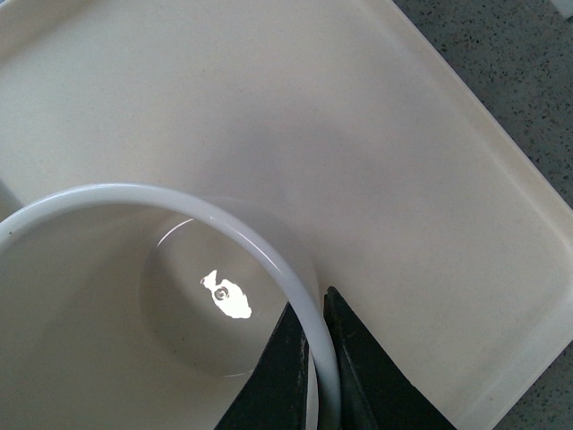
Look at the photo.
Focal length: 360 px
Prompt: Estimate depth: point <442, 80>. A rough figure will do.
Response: 8 inches

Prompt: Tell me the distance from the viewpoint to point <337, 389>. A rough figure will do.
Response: 3 inches

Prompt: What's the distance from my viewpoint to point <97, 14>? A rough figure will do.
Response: 7 inches

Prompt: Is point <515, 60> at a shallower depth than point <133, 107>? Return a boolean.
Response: False

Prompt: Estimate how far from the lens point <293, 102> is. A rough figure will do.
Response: 7 inches

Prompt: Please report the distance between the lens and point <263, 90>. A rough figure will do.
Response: 7 inches

